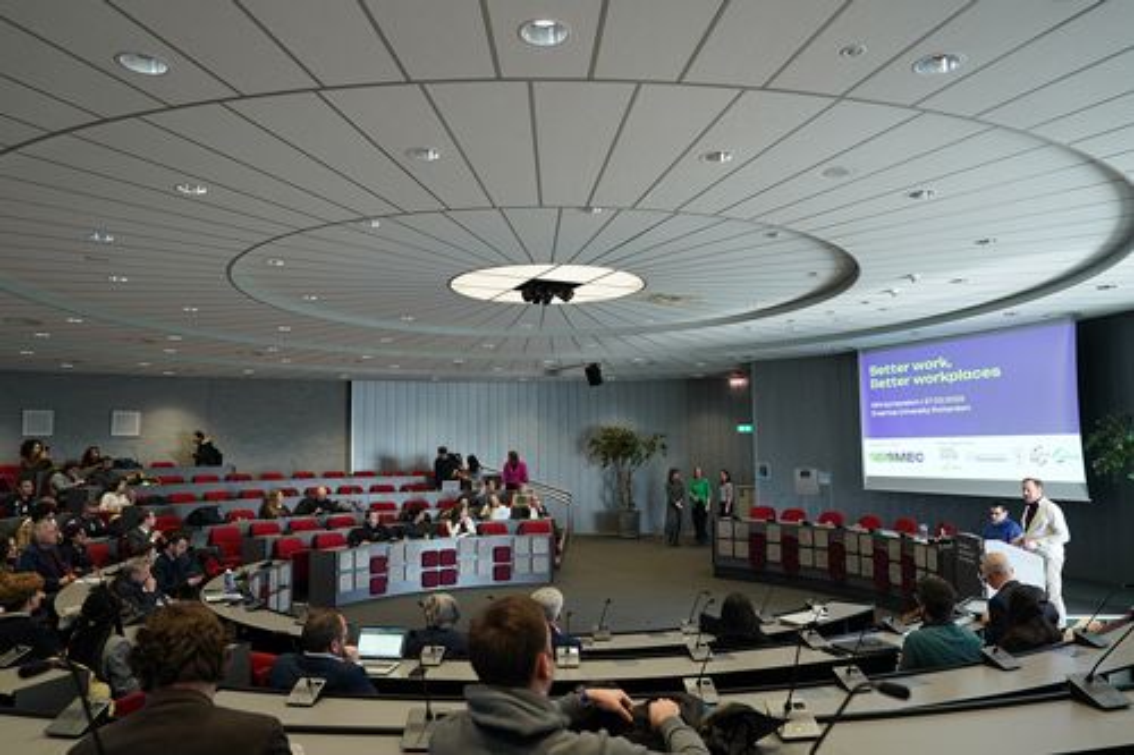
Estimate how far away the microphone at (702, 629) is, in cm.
449.8
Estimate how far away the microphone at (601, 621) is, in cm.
508.6
